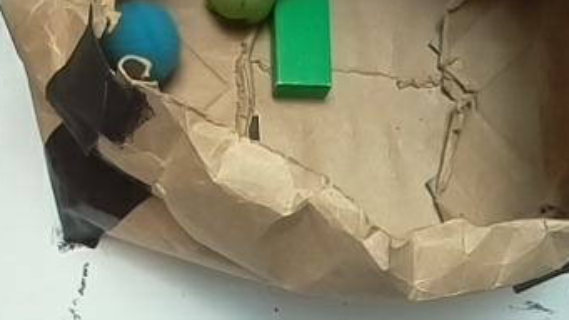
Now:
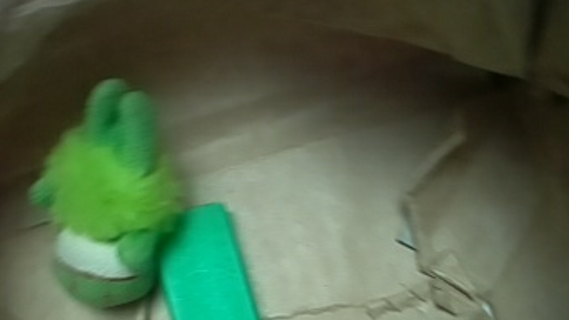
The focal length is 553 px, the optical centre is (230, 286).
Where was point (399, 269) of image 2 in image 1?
[425, 62]
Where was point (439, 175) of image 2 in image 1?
[469, 6]
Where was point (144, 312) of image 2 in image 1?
[253, 36]
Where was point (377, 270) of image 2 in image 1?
[411, 58]
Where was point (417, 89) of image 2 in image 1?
out of view
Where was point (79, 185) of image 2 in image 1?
out of view
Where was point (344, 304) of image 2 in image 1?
[384, 72]
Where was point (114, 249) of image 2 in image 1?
out of view
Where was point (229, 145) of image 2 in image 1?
out of view
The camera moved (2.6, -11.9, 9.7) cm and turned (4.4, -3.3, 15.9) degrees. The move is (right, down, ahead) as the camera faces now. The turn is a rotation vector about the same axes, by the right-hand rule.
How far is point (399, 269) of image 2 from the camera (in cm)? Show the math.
Match in image 1: (425, 62)
Lens distortion: small
With the camera's turn undone = (425, 62) rotated by (-4.4, 3.3, -15.9) degrees = (392, 58)
Shift in y = 58 - 269 = -211 px
Pixels from centre = 58 - 286 = -228 px
Depth = (focal length * move down - pixels from centre * move ahead) / shift = (553 * (-11.9) - (-228) * 9.7) / (-211) = (-6580.7 - (-2211.6)) / (-211) = -4369.1 / (-211) = 20.7 cm
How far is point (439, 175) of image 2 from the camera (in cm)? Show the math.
Match in image 1: (469, 6)
Lens distortion: too large to triangulate
Depth by eye ~ 19.9 cm
